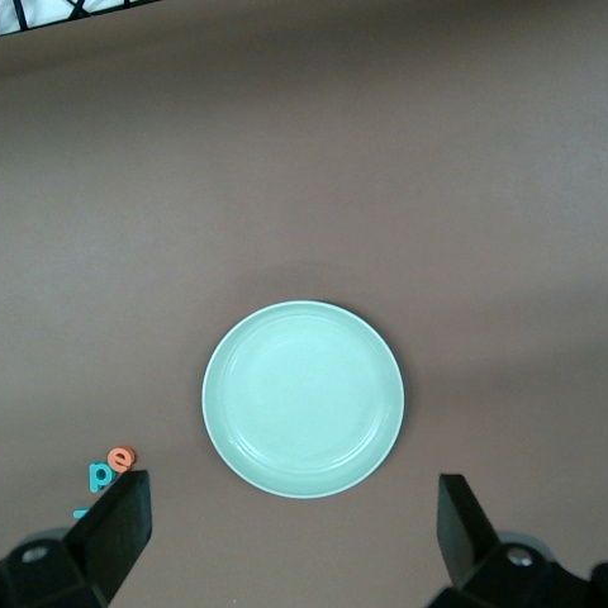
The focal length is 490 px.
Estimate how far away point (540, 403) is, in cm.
50.2
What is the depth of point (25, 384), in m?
0.513
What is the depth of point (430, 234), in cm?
48.9
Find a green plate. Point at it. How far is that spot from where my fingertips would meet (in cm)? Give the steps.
Where the fingertips would meet: at (299, 484), depth ≈ 16.4 cm
Green plate: at (304, 392), depth ≈ 50.1 cm
Ahead = object depth - fingertip depth = 50.1 - 16.4 = 33.7 cm
Right of the fingertips ≈ -1.6 cm
Down from the fingertips ≈ 2.8 cm
Straight-line distance = sqrt(ahead^2 + right^2 + down^2) = sqrt(33.7^2 + (-1.6)^2 + 2.8^2) = 33.9 cm
